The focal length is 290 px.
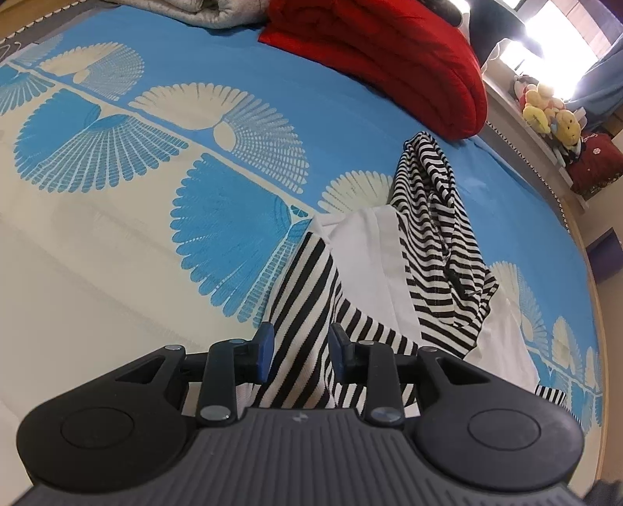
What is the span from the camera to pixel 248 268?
29.0 centimetres

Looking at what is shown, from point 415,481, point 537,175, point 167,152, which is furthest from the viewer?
point 537,175

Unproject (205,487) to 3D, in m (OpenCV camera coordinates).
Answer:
(-0.017, 0.041, 0.037)

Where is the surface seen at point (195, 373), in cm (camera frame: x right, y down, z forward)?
(-3.7, 3.9, 8.8)

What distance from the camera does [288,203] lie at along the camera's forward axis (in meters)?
0.341

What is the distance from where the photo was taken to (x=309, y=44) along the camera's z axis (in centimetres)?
51.3

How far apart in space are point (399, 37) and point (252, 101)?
0.355 meters

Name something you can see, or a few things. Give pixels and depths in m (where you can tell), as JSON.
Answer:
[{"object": "folded red blanket", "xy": [393, 58], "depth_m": 0.490}, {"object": "grey-beige folded blanket", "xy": [183, 13]}]

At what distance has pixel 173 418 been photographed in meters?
0.054

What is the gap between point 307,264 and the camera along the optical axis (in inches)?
10.92

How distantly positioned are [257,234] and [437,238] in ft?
0.838

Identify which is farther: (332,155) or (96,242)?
(332,155)

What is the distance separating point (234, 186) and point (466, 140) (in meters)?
0.668

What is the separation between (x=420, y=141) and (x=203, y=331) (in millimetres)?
458

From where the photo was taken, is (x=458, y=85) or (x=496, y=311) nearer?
(x=496, y=311)

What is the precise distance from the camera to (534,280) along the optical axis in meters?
0.497

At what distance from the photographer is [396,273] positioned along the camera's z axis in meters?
0.324

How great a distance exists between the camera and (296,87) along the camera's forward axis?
1.498 ft
